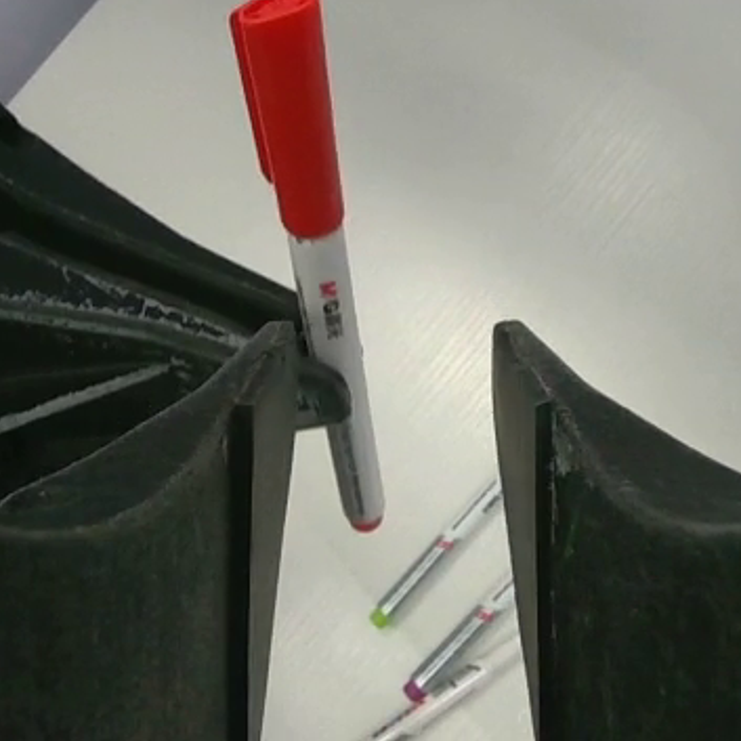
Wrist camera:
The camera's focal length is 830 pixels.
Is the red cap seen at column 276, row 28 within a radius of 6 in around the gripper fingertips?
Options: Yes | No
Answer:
Yes
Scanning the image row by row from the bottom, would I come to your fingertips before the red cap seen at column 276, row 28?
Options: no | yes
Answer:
yes
